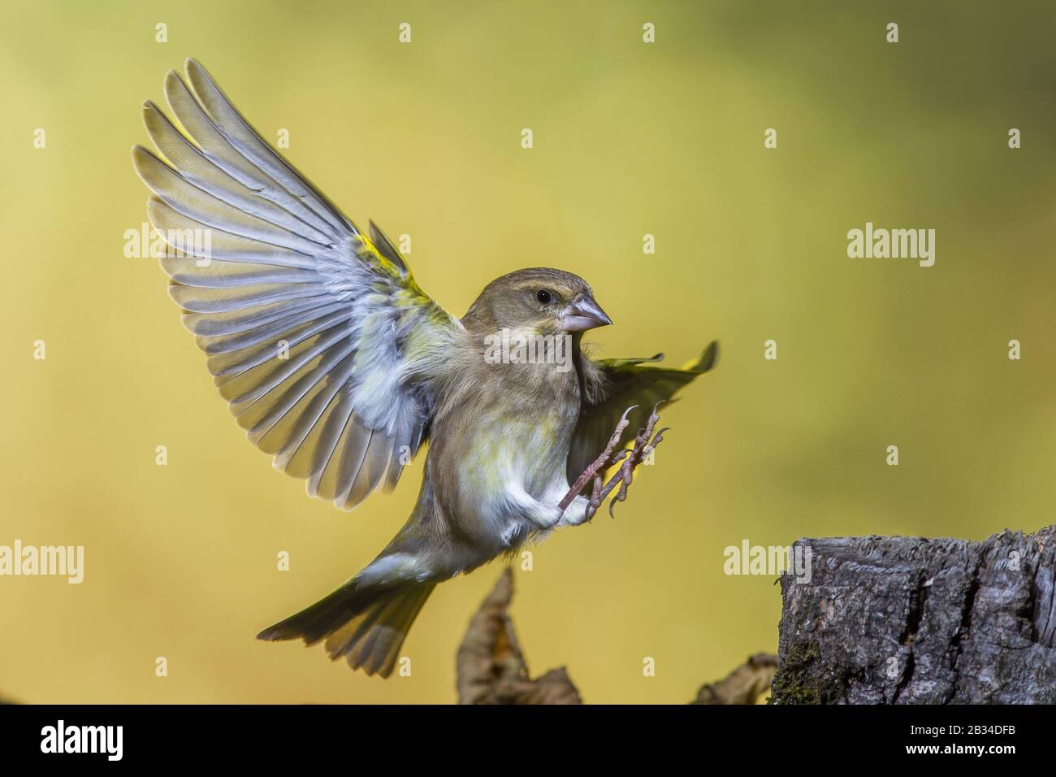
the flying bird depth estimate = 37.7 cm
